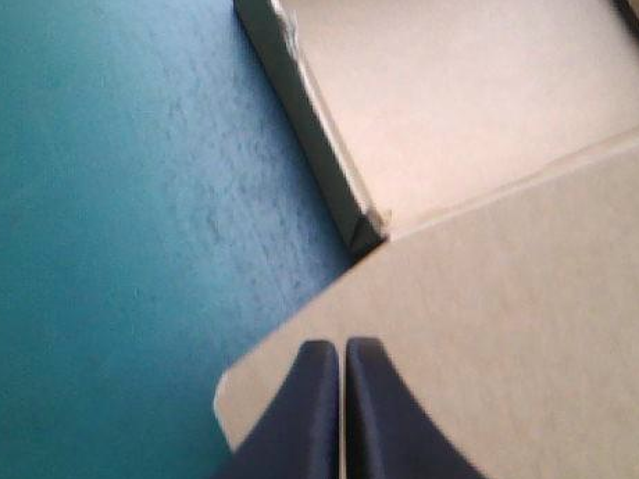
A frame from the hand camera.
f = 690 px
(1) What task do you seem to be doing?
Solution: Possibly opening or closing a box
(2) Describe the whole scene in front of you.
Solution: A shallow box with dark sides and a plain tan interior sits open on a blue-green surface, with a tan flap or lid extending toward the lower right. Two dark gripper fingers reach in from the bottom edge, close together and in front of the flap. The picture is somewhat blurry, and nothing can be seen in the visible part of the box.
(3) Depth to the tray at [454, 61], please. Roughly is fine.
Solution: The tray at [454, 61] sits about 433 mm away.
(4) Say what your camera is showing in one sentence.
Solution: An open, shallow box with a tan inside and dark sides lies on a blue-green surface, with two dark gripper fingers at the bottom of the view.
